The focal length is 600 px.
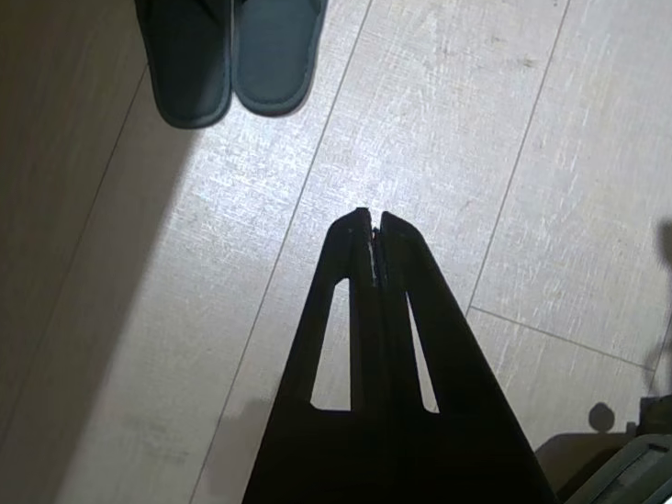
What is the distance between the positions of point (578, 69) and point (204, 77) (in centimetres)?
38.7

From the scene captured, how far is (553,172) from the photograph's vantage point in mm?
616

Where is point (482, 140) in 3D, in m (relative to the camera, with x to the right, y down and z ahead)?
(0.151, -0.115, 0.617)

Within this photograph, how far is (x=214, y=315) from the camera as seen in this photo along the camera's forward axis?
59.3cm

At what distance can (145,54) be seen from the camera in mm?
613

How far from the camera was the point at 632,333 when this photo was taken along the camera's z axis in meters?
0.603

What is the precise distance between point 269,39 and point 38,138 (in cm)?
25.9

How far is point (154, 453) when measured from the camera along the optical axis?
579 millimetres

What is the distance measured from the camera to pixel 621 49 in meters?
0.629

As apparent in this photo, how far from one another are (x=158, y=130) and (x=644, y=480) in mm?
517

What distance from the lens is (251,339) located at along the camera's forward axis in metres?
0.592

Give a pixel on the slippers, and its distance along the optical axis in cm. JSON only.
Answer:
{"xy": [231, 21], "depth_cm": 60.9}

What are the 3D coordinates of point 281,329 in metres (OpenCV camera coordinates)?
(-0.054, 0.077, 0.594)

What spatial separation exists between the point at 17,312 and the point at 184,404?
0.194 m

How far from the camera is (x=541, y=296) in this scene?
1.983 ft
